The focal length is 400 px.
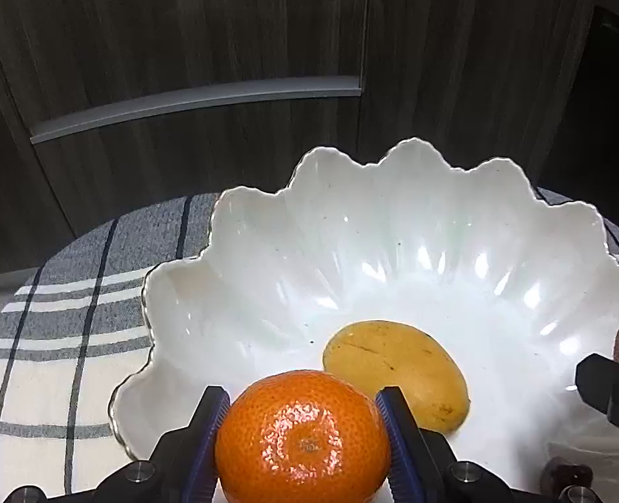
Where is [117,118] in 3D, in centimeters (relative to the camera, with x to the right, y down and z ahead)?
(-32.3, -23.4, 60.7)

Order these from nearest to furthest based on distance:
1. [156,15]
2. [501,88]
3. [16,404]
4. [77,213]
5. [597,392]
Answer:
[597,392] → [16,404] → [156,15] → [501,88] → [77,213]

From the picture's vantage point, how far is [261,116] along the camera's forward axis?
2.159 ft

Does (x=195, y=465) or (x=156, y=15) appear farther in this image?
(x=156, y=15)

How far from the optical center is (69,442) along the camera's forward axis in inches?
7.09

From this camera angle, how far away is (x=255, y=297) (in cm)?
21.5

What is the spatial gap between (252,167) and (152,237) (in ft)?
1.509

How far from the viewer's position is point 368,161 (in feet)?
2.492

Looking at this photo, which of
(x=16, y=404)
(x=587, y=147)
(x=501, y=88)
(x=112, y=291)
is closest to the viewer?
(x=16, y=404)

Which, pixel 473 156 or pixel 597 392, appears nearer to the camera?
pixel 597 392

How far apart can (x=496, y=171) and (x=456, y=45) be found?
493 mm

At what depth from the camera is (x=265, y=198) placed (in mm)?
224

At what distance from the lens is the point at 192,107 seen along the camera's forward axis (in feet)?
2.040

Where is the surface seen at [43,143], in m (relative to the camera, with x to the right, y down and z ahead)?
(-0.484, -0.211, 0.605)

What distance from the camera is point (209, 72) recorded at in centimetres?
59.6

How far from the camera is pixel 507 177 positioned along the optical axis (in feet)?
0.776

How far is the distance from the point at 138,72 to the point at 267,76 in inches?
8.36

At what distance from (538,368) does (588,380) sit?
105 millimetres

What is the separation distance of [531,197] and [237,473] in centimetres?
23.6

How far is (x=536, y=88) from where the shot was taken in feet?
2.177

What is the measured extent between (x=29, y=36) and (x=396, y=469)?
0.728m

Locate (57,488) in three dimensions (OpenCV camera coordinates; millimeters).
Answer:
(-140, 126, 160)

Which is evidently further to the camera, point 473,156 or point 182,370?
point 473,156
